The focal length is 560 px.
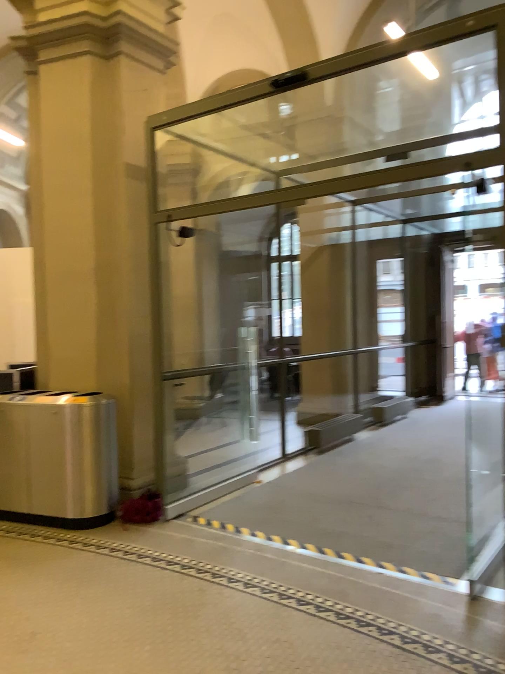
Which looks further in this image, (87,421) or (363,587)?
(87,421)

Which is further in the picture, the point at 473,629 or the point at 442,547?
the point at 442,547

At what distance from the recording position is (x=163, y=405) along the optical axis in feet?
15.5

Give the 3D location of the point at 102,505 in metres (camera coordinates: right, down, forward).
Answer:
(-1.19, 1.35, 4.44)

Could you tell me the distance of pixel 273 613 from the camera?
2986 mm

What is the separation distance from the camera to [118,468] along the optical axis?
16.2 feet

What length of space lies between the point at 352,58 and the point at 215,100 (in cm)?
119

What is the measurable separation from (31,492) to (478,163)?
156 inches

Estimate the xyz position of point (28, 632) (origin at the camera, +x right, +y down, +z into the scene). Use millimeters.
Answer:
(-1158, 1529, 2893)

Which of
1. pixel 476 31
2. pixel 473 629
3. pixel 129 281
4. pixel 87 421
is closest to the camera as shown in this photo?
pixel 473 629

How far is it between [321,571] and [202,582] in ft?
2.40

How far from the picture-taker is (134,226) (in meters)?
4.98

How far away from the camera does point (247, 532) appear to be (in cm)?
417

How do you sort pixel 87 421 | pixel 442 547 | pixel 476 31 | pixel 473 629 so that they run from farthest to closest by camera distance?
pixel 87 421 > pixel 442 547 > pixel 476 31 > pixel 473 629

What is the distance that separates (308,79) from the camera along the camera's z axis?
12.5ft

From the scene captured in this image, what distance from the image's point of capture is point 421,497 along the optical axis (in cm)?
476

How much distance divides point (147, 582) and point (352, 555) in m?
1.34

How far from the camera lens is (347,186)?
3658 mm

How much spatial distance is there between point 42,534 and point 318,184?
3260 mm

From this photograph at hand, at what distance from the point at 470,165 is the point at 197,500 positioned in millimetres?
3448

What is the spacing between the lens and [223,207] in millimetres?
4301

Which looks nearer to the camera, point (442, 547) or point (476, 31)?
point (476, 31)

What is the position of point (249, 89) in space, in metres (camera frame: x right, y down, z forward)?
(-0.03, -1.82, 4.17)
